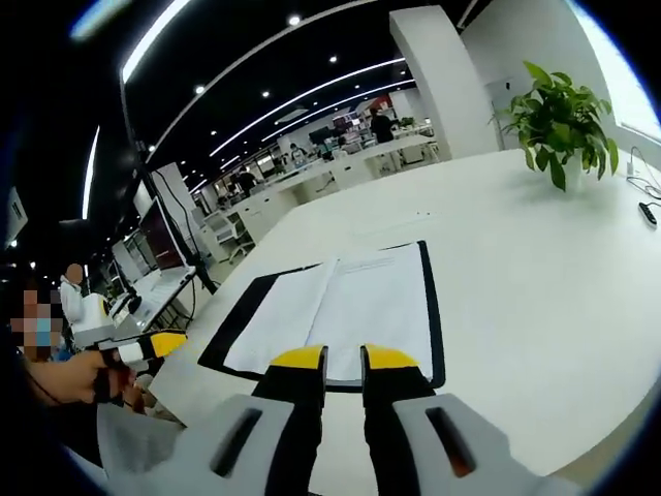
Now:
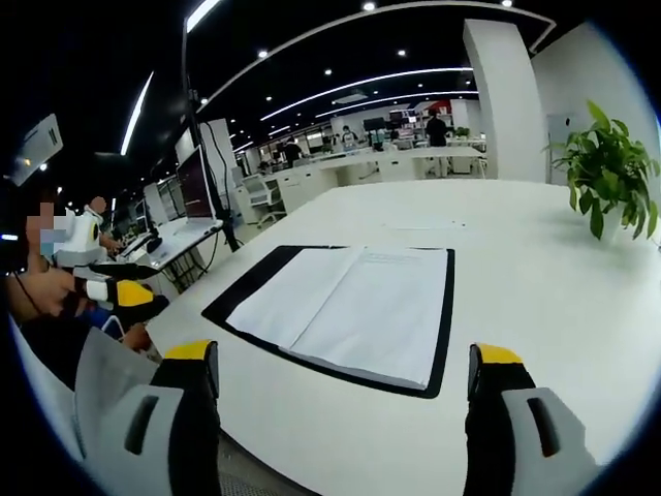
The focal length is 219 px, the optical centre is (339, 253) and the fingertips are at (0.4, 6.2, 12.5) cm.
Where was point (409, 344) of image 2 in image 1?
[404, 342]
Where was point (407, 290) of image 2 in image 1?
[389, 292]
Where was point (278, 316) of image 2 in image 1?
[271, 348]
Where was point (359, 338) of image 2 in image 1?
[355, 349]
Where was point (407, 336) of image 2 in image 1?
[400, 335]
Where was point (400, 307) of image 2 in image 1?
[386, 310]
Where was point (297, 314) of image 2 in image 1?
[290, 341]
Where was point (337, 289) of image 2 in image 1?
[321, 308]
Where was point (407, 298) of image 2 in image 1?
[390, 299]
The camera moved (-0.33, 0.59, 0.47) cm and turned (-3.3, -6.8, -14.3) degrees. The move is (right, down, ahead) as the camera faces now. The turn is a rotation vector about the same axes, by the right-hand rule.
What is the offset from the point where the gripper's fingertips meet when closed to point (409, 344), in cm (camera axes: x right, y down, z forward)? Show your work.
Match in image 1: (404, 342)
Lens distortion: small
Corrected for the turn = (404, 342) rotated by (3.3, 6.8, 14.3) degrees = (408, 347)
Disparity in y = 347 - 344 = 3 px, too small to triangulate
Depth ≈ 24.1 cm
Right of the camera ≈ 8.6 cm
Down from the camera ≈ 11.1 cm
From the fingertips = (right, down, depth) - fingertips = (8.6, 11.1, 24.1) - (0.4, 6.2, 12.5) = (8.2, 4.9, 11.6) cm
Between the fingers? no
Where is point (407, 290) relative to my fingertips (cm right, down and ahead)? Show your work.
Match in image 1: (389, 292)
Lens distortion: small
Corrected for the turn = (389, 292) rotated by (3.3, 6.8, 14.3) degrees = (406, 295)
Disparity in y = 295 - 290 = 5 px, too small to triangulate
Depth ≈ 33.2 cm
Right of the camera ≈ 10.8 cm
Down from the camera ≈ 5.9 cm
From the fingertips = (right, down, depth) - fingertips = (10.8, 5.9, 33.2) - (0.4, 6.2, 12.5) = (10.4, -0.3, 20.7) cm
Between the fingers? no
